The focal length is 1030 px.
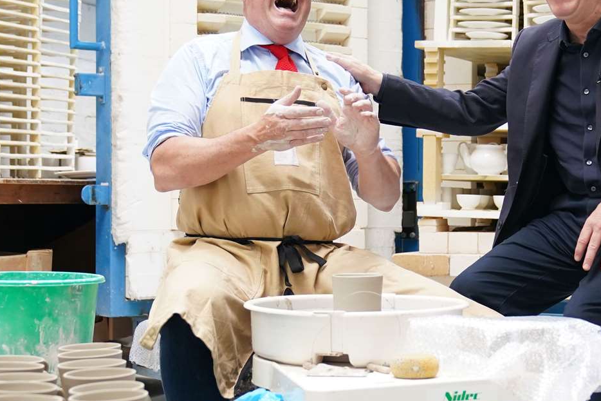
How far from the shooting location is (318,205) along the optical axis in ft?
10.4

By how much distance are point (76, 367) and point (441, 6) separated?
360cm

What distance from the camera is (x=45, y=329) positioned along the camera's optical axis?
103 inches

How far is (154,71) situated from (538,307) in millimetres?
2434

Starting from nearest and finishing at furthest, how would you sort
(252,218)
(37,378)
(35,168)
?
(37,378)
(252,218)
(35,168)

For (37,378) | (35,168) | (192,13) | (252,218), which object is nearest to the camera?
(37,378)

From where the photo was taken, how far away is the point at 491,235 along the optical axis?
5.17 m

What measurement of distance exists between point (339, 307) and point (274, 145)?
0.65 metres

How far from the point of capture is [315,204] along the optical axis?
10.3 ft

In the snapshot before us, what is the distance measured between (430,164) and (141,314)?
166 centimetres

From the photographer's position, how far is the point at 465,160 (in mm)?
5252

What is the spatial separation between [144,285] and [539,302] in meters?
2.26

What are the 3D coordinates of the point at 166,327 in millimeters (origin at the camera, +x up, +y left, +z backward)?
(-341, 358, -2786)

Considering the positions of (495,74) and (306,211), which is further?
(495,74)

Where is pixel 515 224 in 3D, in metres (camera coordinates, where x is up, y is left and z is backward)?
(-0.08, -0.73, -3.47)

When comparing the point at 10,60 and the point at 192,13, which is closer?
the point at 192,13

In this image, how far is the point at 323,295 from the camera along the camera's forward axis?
2682mm

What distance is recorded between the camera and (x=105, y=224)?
16.5 feet

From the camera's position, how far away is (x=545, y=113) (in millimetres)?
3352

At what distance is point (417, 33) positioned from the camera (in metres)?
6.18

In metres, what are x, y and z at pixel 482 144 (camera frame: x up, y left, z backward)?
(0.28, -0.93, -5.20)

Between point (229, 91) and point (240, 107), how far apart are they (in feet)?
0.24
